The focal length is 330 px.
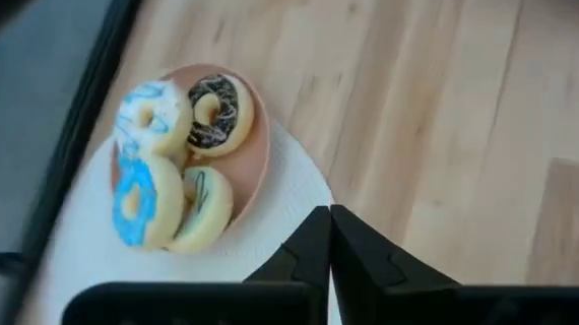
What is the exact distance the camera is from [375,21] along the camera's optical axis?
12.27 inches

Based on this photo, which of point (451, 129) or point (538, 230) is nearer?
point (538, 230)

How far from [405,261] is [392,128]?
0.234 metres

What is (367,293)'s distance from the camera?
0.064 m

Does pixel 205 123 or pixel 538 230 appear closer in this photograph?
pixel 538 230

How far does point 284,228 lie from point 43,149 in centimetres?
36.8

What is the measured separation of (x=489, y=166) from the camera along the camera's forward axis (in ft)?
0.821

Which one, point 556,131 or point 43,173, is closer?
point 556,131

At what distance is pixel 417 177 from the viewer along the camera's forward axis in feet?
0.885

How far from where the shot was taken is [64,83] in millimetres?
464

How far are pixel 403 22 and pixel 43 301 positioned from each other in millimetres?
518

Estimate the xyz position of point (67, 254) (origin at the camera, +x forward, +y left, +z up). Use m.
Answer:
(0.407, 0.271, -0.112)

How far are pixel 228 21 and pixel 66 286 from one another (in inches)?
14.49

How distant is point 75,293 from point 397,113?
41.0 centimetres

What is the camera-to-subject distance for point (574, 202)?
22.4cm

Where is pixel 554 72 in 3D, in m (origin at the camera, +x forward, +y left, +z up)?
(0.245, -0.205, 0.070)

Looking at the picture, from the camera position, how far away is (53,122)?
18.01 inches

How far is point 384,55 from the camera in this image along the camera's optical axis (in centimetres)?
30.2

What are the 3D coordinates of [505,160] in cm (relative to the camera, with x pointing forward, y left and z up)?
(24.6, -16.7, 0.1)

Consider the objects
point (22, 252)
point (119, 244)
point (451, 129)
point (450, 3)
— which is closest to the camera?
point (451, 129)

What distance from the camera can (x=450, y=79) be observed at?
27.4cm

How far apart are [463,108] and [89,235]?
1.398 ft

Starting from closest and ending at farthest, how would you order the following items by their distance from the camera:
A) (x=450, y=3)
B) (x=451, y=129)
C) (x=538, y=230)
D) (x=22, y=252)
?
(x=538, y=230) < (x=451, y=129) < (x=450, y=3) < (x=22, y=252)
